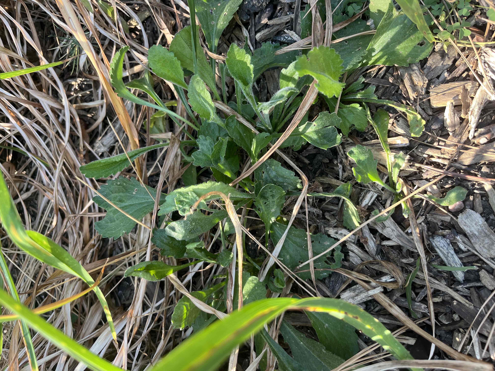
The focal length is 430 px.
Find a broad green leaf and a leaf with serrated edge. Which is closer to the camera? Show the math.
Broad green leaf: pixel (202, 192), depth ≈ 31.4 cm
Leaf with serrated edge: pixel (115, 162), depth ≈ 37.0 cm
Comparison: 31.4 < 37.0
Closer to the camera: broad green leaf
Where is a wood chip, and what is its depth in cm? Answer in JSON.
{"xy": [451, 93], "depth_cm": 31.8}
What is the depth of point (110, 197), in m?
0.38
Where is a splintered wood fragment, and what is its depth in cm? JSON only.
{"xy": [476, 109], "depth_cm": 31.0}
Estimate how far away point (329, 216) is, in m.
0.35
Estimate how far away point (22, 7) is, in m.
0.43
